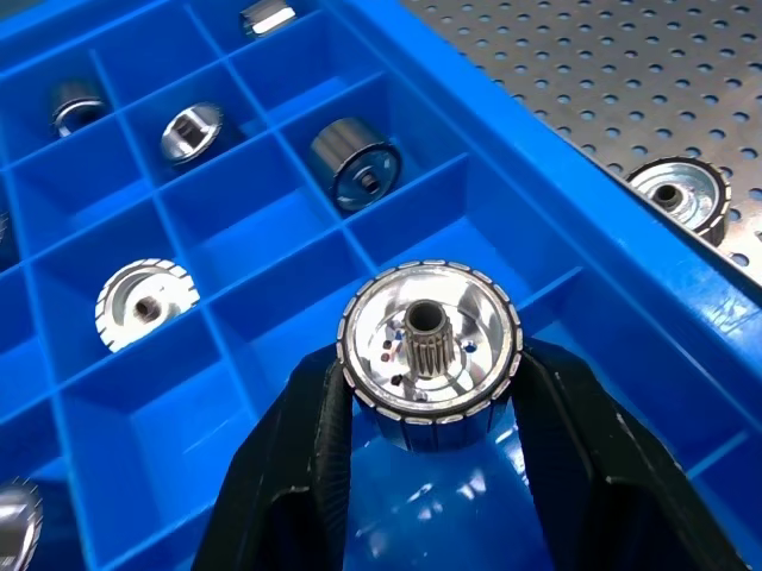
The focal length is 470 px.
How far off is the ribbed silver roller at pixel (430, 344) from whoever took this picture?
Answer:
around 9.1 centimetres
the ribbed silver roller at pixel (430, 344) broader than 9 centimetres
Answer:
no
